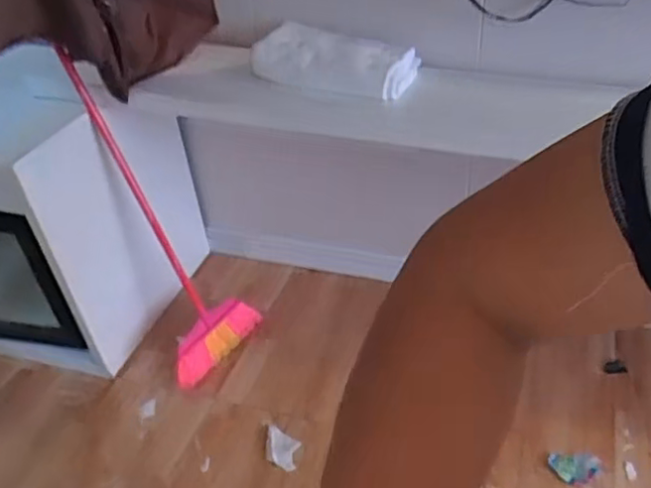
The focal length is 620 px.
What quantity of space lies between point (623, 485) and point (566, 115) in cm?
89.0

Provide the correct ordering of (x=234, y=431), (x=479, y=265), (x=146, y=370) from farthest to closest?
(x=146, y=370), (x=234, y=431), (x=479, y=265)

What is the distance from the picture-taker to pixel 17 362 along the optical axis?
183.6 centimetres

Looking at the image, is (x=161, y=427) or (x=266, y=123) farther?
(x=161, y=427)

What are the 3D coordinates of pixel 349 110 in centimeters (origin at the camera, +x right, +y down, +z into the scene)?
(6.2, -30.1, 140.8)

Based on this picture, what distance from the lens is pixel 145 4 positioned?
145.7 cm

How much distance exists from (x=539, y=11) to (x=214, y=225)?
120.3 cm

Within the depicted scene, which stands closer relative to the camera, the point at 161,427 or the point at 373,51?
the point at 373,51

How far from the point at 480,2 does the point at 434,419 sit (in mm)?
1273

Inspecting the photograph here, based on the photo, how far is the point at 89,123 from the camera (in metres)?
1.55

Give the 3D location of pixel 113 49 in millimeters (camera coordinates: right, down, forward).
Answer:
(-457, -427, 1423)

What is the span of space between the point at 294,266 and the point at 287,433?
673mm

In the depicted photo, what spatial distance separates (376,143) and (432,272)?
1.16 metres

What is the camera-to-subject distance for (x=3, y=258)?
1.72m

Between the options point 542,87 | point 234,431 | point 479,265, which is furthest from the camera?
point 234,431

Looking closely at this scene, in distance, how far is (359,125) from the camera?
140.9cm

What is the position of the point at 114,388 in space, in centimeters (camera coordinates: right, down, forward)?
(-58.5, 41.0, 180.0)

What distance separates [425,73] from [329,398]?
85.3 centimetres

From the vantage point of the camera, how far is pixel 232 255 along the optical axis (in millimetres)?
2182

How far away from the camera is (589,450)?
1465mm

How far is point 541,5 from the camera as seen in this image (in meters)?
1.34

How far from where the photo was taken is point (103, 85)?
1499 mm

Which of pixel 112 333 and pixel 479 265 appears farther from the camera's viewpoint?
pixel 112 333
